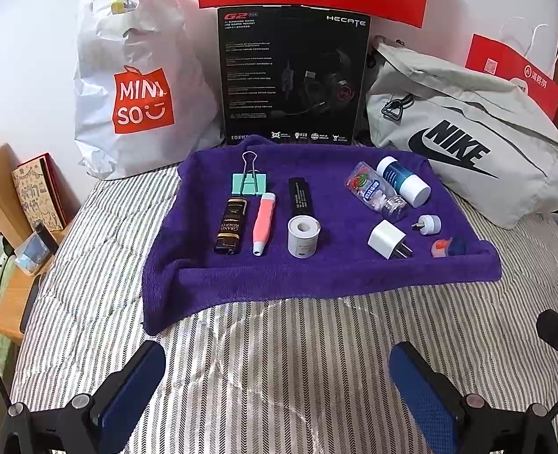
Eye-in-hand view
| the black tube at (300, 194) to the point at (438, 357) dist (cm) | 22.8 |
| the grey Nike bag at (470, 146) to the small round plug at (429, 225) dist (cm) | 15.3 |
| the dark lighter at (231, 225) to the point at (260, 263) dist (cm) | 5.3 |
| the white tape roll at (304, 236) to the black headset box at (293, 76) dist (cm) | 25.6 |
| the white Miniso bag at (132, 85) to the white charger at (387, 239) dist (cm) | 34.8 |
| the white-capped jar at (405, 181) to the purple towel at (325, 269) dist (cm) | 18.5 |
